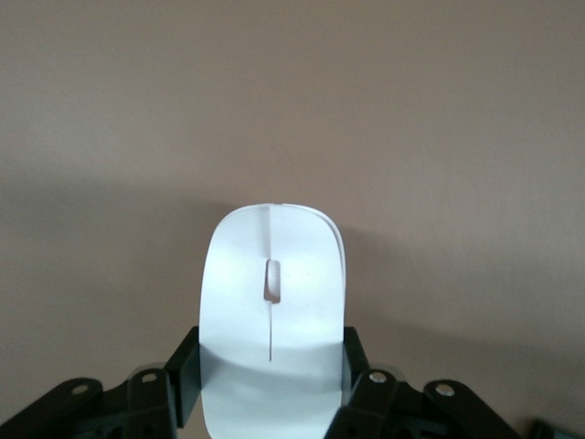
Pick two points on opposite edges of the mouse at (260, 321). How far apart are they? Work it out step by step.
Actual size: about 5.3 cm
Opposite edges: (199, 321), (343, 321)
Size in pixels = 343 - 199 = 144 px
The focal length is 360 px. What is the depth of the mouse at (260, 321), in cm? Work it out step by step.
Distance from the camera = focal length * actual size / size in pixels = 360 * 5.3 / 144 = 13.2 cm
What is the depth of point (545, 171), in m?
0.203
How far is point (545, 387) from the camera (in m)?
0.207
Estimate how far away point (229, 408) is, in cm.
13.3
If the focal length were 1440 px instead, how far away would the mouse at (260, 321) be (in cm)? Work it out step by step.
Distance from the camera = focal length * actual size / size in pixels = 1440 * 5.3 / 144 = 53.0 cm
